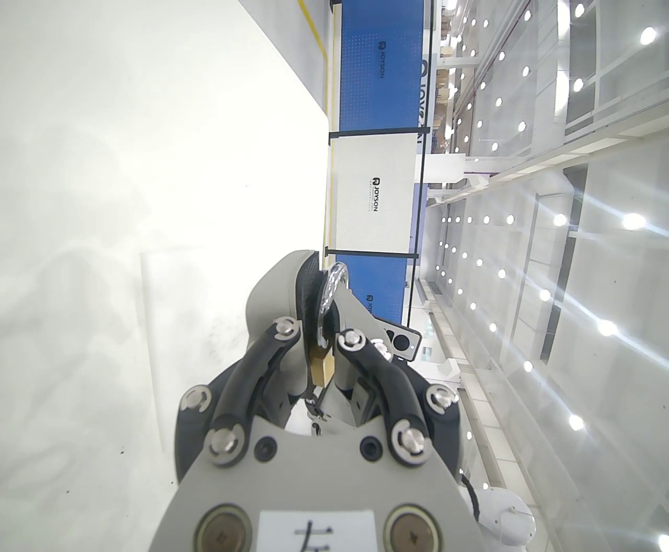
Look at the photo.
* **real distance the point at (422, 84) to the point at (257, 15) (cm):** 183
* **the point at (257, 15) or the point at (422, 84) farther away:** point at (422, 84)
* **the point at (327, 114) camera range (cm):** 273
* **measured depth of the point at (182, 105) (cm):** 21
